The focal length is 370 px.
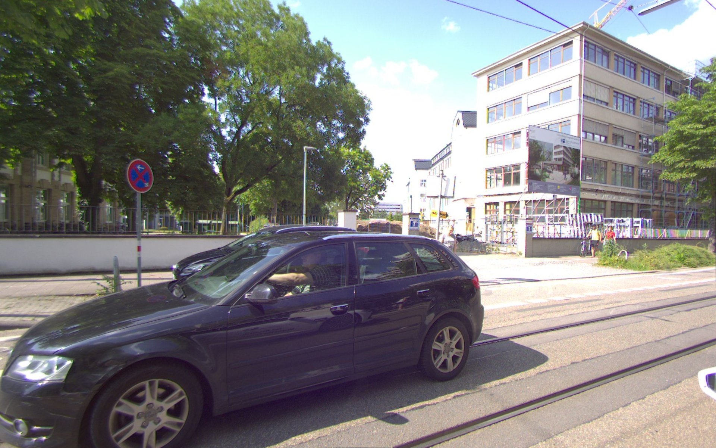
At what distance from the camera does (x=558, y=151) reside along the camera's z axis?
21.5 meters

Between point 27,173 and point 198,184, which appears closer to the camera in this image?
point 198,184

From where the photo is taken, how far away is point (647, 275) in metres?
12.4

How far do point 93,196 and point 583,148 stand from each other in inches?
1640

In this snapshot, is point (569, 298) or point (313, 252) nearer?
point (313, 252)

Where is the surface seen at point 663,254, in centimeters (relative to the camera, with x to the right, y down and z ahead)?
(1470, 127, 1780)

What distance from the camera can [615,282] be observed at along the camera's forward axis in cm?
1025

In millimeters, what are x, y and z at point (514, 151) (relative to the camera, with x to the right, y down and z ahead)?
(18064, -8497, 43041)

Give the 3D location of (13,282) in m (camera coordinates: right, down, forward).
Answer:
(-7.74, 1.20, 8.19)

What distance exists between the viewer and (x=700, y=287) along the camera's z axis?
31.9ft

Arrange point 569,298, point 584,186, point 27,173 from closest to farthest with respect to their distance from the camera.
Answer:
point 569,298 → point 27,173 → point 584,186

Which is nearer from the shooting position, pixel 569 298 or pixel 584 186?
pixel 569 298

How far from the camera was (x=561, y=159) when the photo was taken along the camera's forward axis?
21.7 m

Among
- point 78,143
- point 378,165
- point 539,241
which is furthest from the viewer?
point 378,165

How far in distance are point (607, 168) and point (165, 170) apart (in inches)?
1690

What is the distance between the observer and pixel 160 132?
18.4m

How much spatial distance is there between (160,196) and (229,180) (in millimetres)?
4101

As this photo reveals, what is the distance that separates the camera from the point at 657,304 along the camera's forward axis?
7.30 m

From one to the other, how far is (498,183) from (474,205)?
14.2ft

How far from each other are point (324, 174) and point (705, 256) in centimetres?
2048

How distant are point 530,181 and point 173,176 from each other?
18.6 meters

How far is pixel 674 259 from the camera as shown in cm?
1776

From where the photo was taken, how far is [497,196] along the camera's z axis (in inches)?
1779
